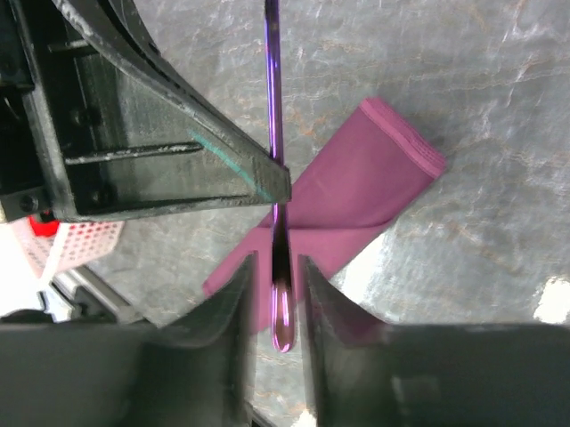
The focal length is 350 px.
(1) Does the cloth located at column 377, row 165 lie closer than 0.1 meters to the tips of the claw?
Solution: no
(2) How far forward, along the gripper's axis, is the white basket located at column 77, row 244 from the tips of the jaws?
Solution: 0.178 meters
(3) What about the purple spoon, within 0.025 meters of the jaw tips?
Solution: yes
(4) Looking at the image, is the white basket situated on the gripper's left or right?
Solution: left
